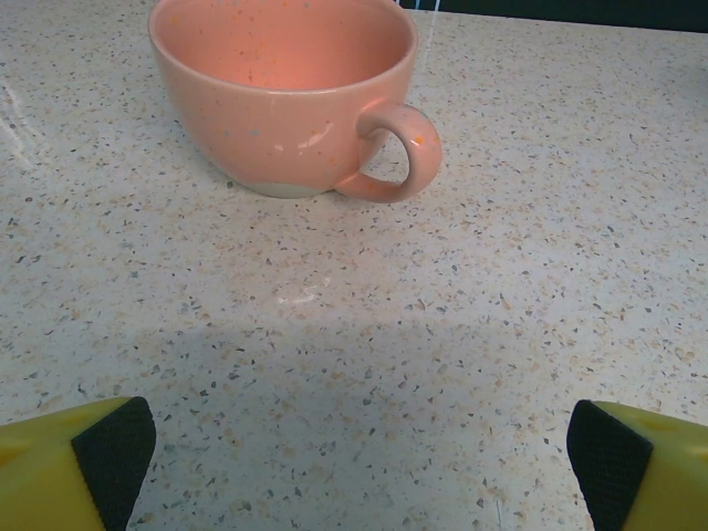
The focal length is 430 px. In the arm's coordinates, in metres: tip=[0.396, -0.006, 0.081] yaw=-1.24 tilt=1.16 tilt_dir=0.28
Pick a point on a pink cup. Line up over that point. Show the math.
Pink cup: at (283, 94)
Spot straight below the gripper: (339, 493)
Error right in the image: about -0.028 m
Error up in the image: about 0.111 m
Image right, in the arm's axes = (cos(yaw), sin(yaw)) = (cos(-1.24), sin(-1.24)) = (0.325, -0.946)
Image up, in the arm's axes = (-sin(yaw), cos(yaw)) = (0.946, 0.325)
Move = error right * image right + error up * image up = -0.028 * (0.325, -0.946) + 0.111 * (0.946, 0.325) = (0.096, 0.063) m
Target = tip + move = (0.396, -0.006) + (0.096, 0.063) = (0.492, 0.057) m
Length of the move = sqrt(0.096^2 + 0.063^2) = 0.115 m
Already lined up (within 0.02 m)? 0.115 >= 0.02, so no
